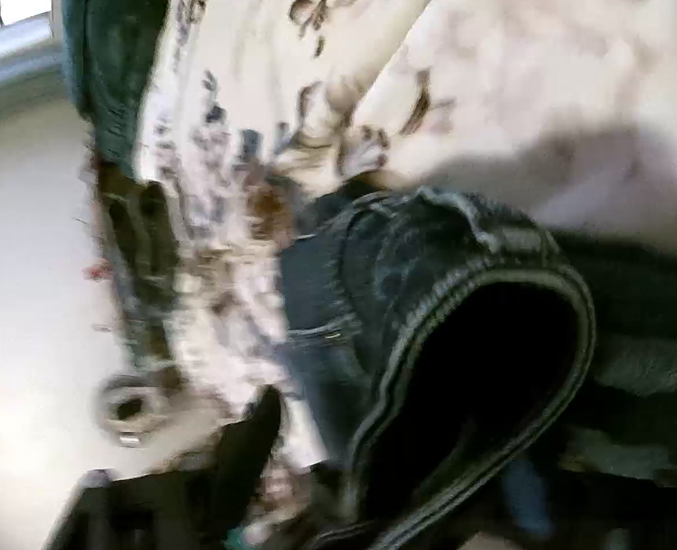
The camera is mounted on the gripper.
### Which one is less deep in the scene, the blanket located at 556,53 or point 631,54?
point 631,54

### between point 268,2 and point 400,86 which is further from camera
point 268,2

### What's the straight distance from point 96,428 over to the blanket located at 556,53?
2.351 meters

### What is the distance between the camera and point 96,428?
1.587 meters

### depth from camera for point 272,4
0.185 meters

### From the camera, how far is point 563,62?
0.088 meters

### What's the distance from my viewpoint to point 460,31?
0.115 meters

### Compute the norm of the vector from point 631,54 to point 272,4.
0.214 meters

